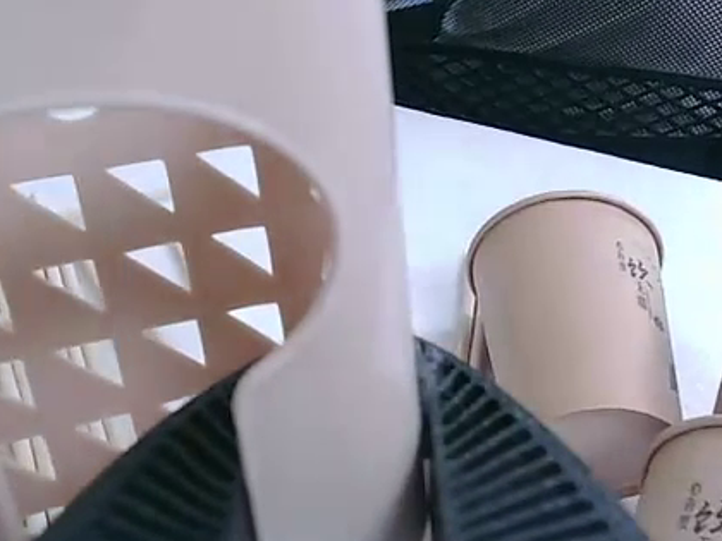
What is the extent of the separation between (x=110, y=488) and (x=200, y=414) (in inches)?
0.65

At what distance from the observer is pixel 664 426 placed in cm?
22.8

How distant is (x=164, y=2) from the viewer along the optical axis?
7.6 centimetres

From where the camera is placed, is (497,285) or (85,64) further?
(497,285)

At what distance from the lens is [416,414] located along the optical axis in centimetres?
11.0

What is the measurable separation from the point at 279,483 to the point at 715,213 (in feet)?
1.181

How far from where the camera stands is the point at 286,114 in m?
0.084

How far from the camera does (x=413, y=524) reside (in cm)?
11.1

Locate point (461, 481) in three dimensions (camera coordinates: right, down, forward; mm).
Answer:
(12, 26, 98)

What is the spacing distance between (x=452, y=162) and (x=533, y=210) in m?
0.156

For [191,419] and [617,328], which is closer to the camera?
[191,419]

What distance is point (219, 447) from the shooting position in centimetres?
10.3

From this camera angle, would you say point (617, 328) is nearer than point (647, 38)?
Yes

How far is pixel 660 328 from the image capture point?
25.3cm

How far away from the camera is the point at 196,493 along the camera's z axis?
0.310ft

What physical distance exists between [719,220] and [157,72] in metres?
0.375

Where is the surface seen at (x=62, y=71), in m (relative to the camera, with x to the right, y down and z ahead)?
(-0.029, -0.020, 0.076)
